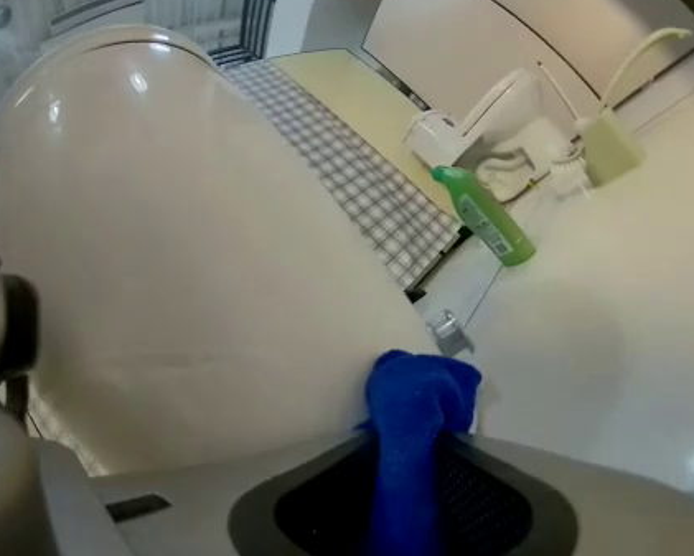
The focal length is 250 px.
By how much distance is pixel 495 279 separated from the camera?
0.43m

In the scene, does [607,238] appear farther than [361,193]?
No

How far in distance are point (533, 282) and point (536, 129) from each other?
1.00 meters

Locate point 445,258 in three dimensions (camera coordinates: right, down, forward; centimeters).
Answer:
(45.4, -10.0, 110.0)

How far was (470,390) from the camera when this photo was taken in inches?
3.86

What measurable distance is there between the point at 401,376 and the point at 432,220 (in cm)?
113.0

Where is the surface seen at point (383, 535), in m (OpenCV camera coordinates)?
(0.007, 0.096, 0.066)

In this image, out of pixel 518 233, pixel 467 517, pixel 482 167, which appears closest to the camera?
pixel 467 517

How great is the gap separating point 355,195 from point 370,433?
3.334 ft

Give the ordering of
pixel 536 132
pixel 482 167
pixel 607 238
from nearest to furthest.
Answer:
pixel 607 238 → pixel 536 132 → pixel 482 167

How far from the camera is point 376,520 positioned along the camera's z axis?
0.07m

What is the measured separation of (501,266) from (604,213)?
0.23 m

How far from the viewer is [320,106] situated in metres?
1.28

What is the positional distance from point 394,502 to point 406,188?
119.1cm

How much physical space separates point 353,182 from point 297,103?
0.65 meters

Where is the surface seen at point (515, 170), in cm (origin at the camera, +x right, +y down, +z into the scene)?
(79.2, -56.1, 101.1)

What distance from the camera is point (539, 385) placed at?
15.4cm

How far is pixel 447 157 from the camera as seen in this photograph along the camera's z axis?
111.1cm

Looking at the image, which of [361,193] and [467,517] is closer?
[467,517]

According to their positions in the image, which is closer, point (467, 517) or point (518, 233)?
point (467, 517)

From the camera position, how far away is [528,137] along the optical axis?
854 millimetres

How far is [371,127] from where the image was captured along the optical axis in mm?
1283

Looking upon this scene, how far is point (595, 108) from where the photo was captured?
0.77 metres
